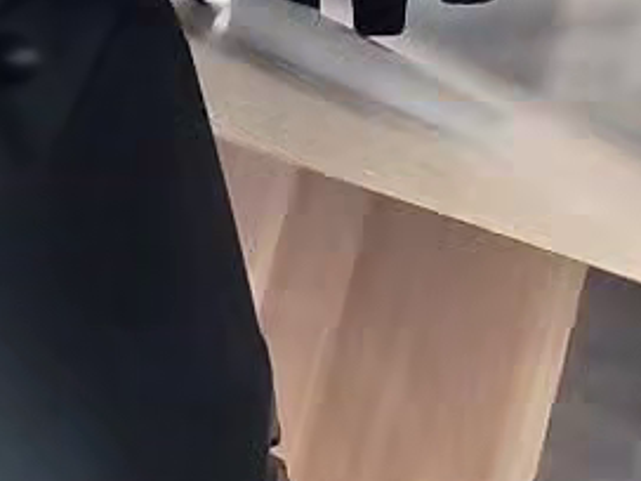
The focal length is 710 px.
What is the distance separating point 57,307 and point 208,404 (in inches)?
0.77

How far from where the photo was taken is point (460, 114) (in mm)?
154

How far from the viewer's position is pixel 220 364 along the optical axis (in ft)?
0.226

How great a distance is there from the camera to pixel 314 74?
11.5 cm

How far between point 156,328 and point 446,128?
10.5cm

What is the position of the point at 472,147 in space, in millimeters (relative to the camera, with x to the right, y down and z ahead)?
(36, -22, 167)

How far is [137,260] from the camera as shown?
5.8 centimetres

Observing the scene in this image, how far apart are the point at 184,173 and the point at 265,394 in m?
0.030

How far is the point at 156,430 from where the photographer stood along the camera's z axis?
63 millimetres

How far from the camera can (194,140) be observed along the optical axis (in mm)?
64

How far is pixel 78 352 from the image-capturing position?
0.056 m

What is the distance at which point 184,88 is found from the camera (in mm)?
63

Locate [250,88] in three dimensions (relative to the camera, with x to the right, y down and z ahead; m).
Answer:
(-0.011, -0.025, 0.113)

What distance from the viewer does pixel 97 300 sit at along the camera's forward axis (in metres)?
0.056

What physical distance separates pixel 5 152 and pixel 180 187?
1.7 cm

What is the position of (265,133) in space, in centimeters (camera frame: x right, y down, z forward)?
(-1.0, -2.0, 13.1)
